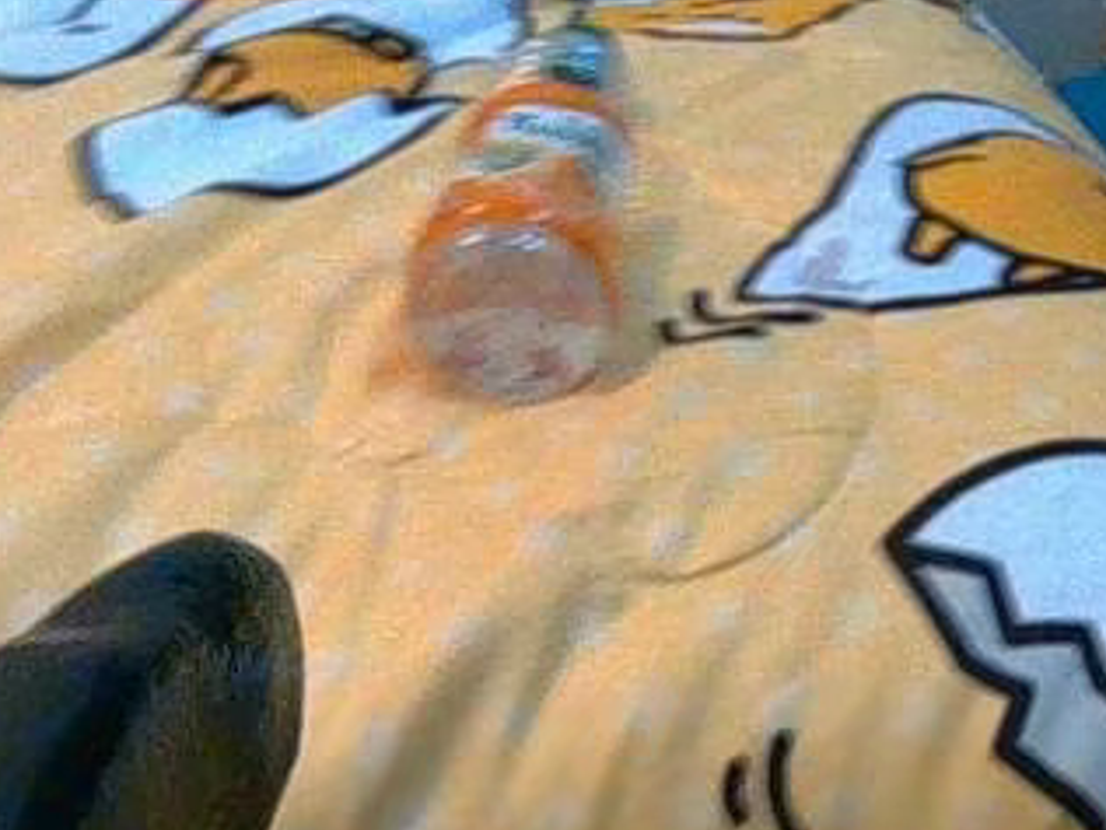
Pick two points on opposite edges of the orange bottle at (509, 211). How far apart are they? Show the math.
Actual span ~ 4.6 cm
Opposite edges: (435, 208), (613, 217)
Apparent span = sqrt((613 - 435)**2 + (217 - 208)**2) = 178 px
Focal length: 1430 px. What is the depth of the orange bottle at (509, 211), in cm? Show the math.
Distance = focal length * actual span / apparent span = 1430 * 4.6 / 178 = 37.0 cm
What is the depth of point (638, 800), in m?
0.292
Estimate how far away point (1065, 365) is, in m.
0.366
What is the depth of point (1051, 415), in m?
0.349
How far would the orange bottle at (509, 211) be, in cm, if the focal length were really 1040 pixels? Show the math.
Distance = focal length * actual span / apparent span = 1040 * 4.6 / 178 = 26.9 cm
